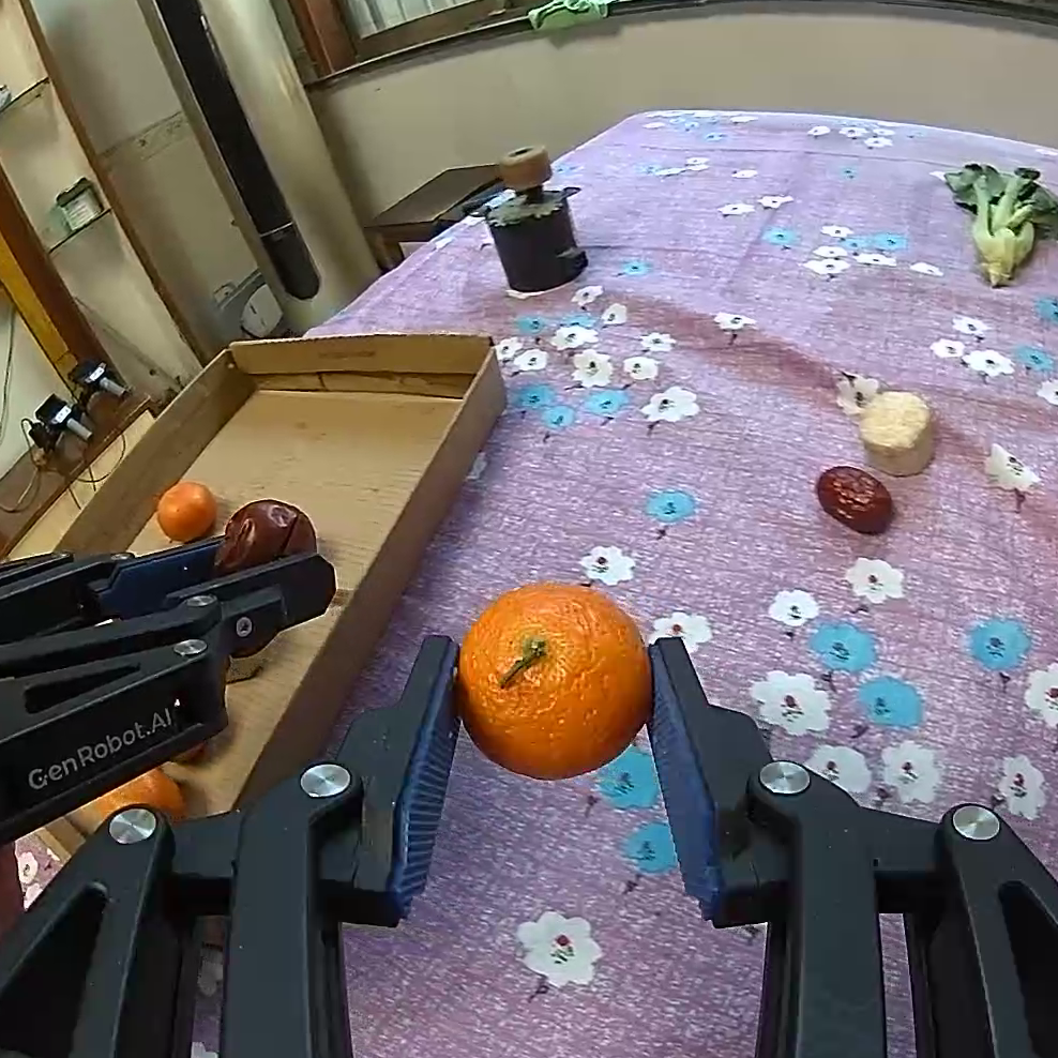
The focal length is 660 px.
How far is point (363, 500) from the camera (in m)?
0.317
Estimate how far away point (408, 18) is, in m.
1.686
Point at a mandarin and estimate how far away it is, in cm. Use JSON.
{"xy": [554, 681], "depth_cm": 10.7}
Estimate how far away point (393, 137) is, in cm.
178.7
